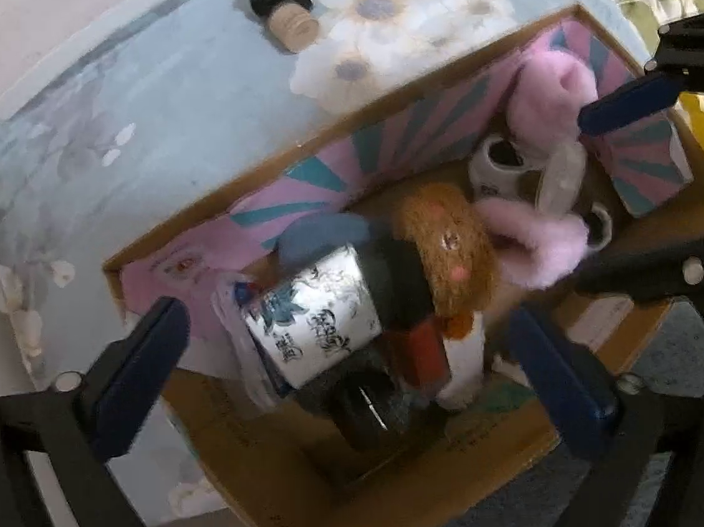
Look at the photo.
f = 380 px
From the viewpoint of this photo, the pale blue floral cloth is 29.4 centimetres away.
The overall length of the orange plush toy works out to 7.5 centimetres.
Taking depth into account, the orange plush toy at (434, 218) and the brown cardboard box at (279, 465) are 16.3 centimetres apart.
